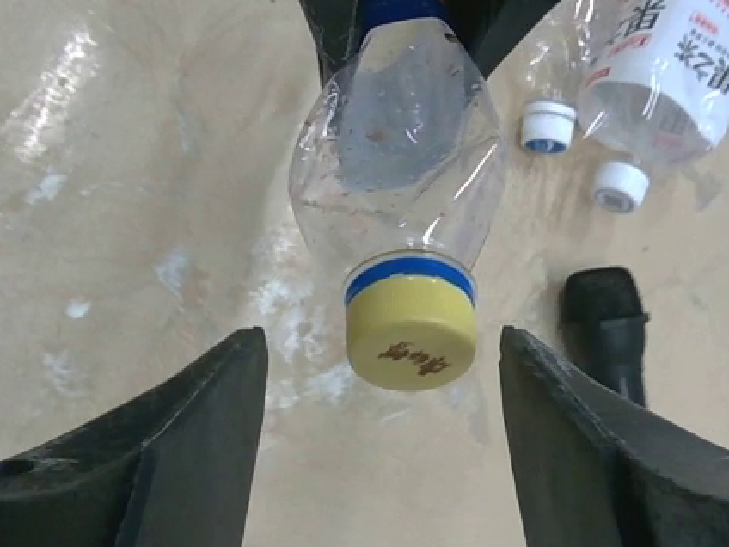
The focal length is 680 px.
<question>To crop this photo so the white cap at x=621, y=184 is cut out but the yellow cap at x=411, y=334 stays in, which side should be trimmed: right or left?</question>
<answer>right</answer>
<question>Which is horizontally closer to the image's left edge, the white cap at x=621, y=184 or the bottle at x=399, y=153?</question>
<answer>the bottle</answer>
<question>Would it be accurate to say the white cap at x=621, y=184 is farther from the camera than the bottle at x=399, y=153?</question>
<answer>yes</answer>
